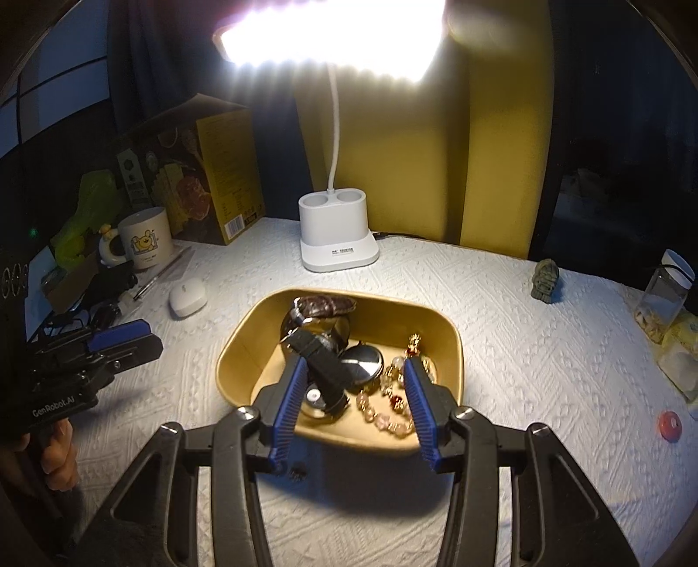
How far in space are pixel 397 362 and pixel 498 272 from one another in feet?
0.667

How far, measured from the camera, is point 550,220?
0.359 metres

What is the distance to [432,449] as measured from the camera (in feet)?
0.227

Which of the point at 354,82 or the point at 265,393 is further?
the point at 354,82

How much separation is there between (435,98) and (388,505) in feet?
1.333

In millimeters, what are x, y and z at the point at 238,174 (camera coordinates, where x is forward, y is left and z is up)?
(380, 188, 193)

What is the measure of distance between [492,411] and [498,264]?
0.720 ft

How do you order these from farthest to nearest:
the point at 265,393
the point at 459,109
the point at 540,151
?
the point at 459,109, the point at 540,151, the point at 265,393

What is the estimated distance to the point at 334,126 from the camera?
0.257 meters

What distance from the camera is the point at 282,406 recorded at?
0.273ft

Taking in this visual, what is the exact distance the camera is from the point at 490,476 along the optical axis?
4.9 centimetres

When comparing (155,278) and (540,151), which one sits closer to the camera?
(540,151)

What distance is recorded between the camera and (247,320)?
202mm

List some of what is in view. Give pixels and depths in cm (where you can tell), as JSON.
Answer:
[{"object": "beaded bracelet", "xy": [384, 419]}, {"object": "lit desk lamp", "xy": [338, 237], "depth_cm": 35.8}, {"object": "yellow tray", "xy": [244, 336], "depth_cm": 19.9}]

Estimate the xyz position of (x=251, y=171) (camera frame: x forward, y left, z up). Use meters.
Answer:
(0.410, 0.177, 0.211)

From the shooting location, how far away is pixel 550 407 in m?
0.170

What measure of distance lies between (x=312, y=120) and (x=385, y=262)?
249 mm

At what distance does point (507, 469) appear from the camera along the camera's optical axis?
5.53 inches
